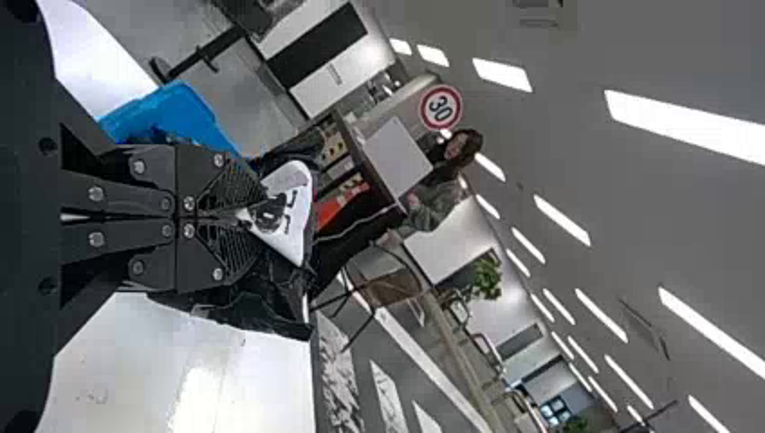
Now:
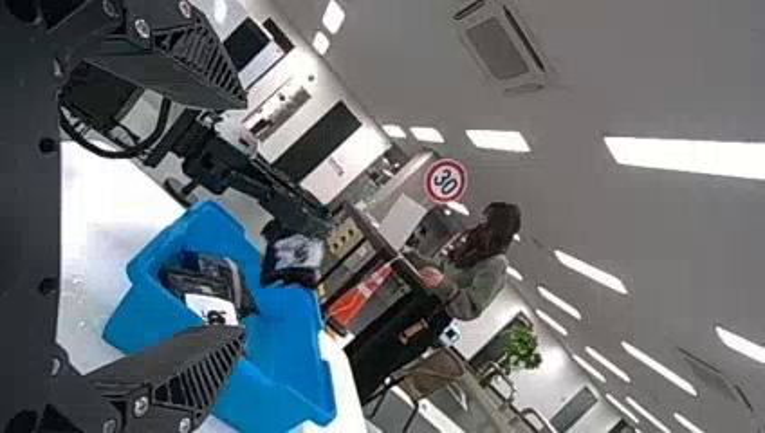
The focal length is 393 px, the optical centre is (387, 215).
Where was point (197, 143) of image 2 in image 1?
moved
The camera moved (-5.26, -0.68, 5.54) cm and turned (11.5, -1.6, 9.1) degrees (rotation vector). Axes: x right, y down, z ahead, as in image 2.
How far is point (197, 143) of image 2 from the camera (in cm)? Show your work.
In image 1: it moved, so can't triangulate
Estimated depth ≈ 39.1 cm
